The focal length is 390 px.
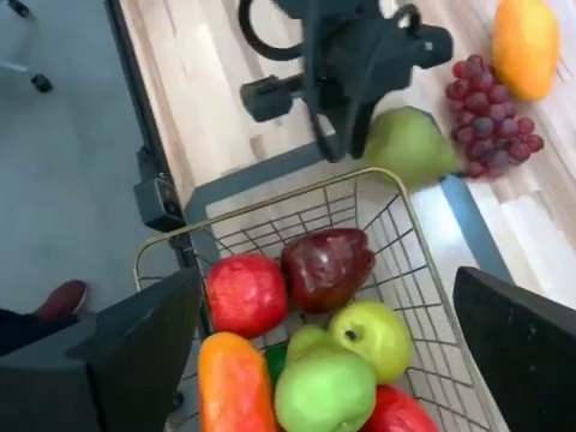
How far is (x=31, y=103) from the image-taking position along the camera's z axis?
1399 mm

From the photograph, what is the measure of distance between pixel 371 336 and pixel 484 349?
240 millimetres

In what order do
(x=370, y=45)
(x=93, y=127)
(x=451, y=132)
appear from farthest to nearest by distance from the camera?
(x=93, y=127) > (x=451, y=132) > (x=370, y=45)

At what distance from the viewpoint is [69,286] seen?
3.886 feet

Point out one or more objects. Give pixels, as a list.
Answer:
- dark wire basket (263, 215)

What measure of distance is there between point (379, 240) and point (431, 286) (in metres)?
0.067

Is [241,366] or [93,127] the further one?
[93,127]

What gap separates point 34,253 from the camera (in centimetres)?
126.6

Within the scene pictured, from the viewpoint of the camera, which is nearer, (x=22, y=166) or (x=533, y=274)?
(x=533, y=274)

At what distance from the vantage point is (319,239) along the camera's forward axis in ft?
1.145

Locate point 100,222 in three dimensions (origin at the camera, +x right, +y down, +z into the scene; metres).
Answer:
(-0.610, 0.022, 1.259)

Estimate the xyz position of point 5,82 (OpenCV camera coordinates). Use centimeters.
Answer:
(-105.3, -49.8, 143.6)

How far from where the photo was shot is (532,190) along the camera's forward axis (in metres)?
0.394

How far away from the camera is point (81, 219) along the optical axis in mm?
1272

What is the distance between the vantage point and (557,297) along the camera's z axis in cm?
36.8

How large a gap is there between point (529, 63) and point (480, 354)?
39.0cm

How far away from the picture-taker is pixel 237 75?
469 mm

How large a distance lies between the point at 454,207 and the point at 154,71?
38.9 centimetres
